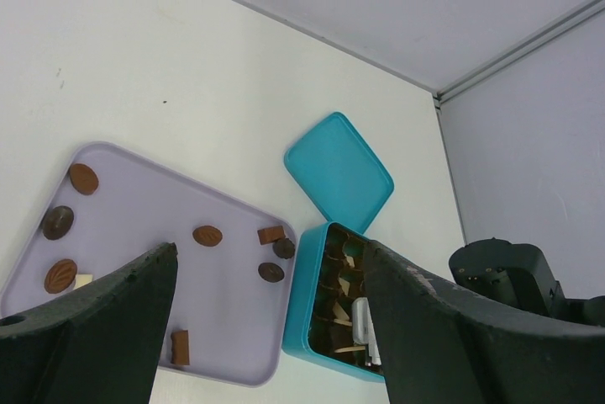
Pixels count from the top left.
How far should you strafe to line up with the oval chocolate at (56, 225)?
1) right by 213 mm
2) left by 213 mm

2

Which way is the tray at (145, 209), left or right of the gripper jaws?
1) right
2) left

2

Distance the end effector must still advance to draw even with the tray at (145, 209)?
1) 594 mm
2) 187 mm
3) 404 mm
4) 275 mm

2

